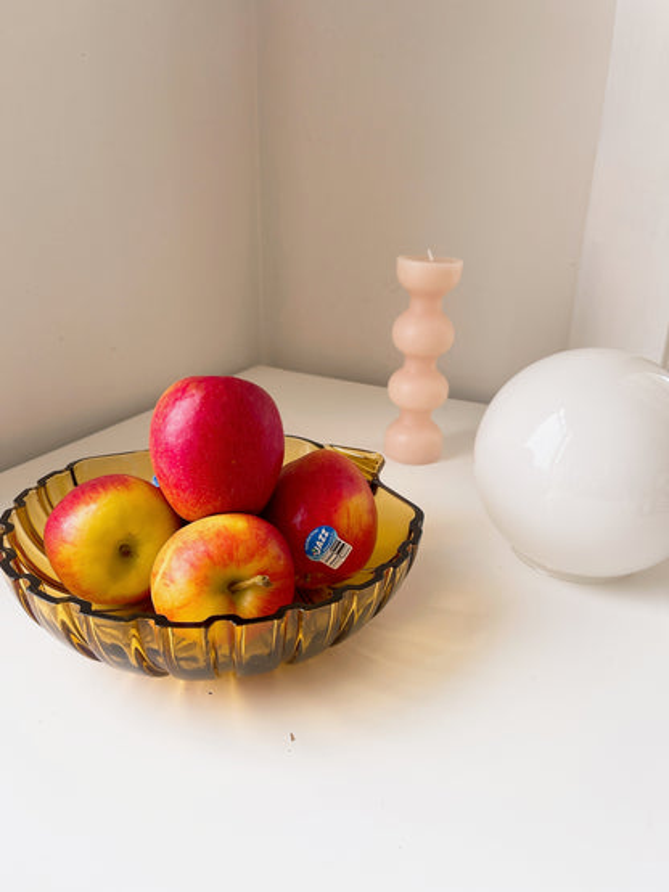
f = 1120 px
the apple at pixel (216, 446) z-depth (millimetres) ... 574
camera range to the pink candle at pixel (420, 357) (millimetres) ... 813
the point at (534, 233) distance from lens (millimetres) ... 904
the pink candle at pixel (420, 357) ↔ the apple at pixel (216, 446) distance (millimetres) ... 276
the point at (259, 206) or the point at (240, 425) farther away ... point at (259, 206)
lens-to-point at (562, 306) distance (millimetres) ... 915
